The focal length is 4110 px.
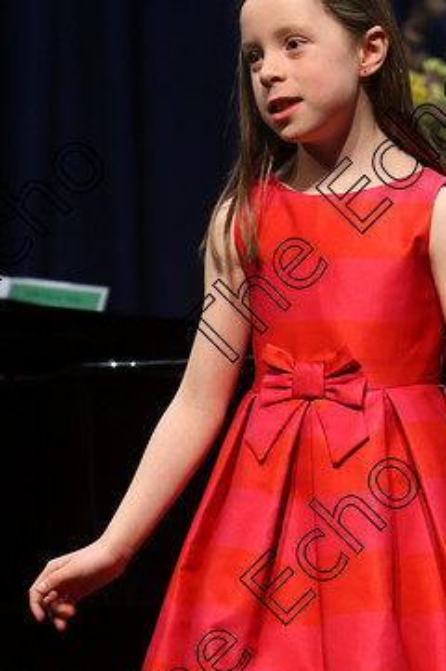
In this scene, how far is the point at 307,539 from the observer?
12.4 feet

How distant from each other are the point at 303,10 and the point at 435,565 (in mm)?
570

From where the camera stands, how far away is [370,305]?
12.8 ft

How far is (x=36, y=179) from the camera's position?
29.4 feet

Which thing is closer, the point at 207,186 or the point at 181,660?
the point at 181,660

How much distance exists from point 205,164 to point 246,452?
4.96 m

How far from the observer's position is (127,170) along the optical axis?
8903 mm

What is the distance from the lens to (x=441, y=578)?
12.4ft

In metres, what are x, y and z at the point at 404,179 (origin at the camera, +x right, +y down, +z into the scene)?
(0.18, -0.15, 3.99)

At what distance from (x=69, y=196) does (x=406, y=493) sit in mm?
5193

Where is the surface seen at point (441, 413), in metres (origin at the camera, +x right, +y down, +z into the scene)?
(0.21, 0.07, 3.90)

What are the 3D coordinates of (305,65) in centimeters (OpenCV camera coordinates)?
(8, -26, 394)

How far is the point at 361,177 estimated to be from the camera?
13.1ft

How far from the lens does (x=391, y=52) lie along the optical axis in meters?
4.08

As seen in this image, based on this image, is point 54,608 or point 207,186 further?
point 207,186

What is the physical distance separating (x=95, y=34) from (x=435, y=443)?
529cm

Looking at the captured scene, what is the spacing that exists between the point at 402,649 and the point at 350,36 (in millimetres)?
647

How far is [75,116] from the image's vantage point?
902 centimetres

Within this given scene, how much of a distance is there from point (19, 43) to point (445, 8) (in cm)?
119

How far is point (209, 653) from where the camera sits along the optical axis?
3.73 m
